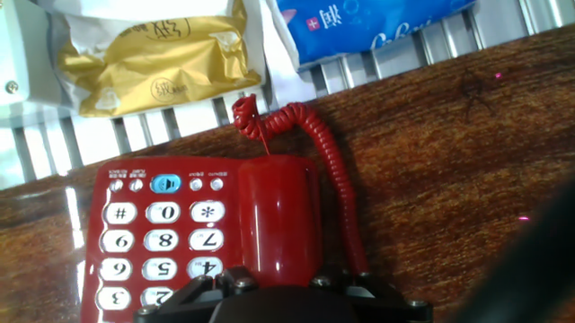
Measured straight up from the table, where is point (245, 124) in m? 0.021
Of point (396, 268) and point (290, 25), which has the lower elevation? point (396, 268)
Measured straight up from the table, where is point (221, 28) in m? 0.054
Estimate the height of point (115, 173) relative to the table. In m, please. 0.022
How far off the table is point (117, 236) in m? 0.037
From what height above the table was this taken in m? 0.310
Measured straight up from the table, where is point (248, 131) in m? 0.018
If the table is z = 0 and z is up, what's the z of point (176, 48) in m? 0.041
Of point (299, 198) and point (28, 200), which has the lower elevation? point (28, 200)
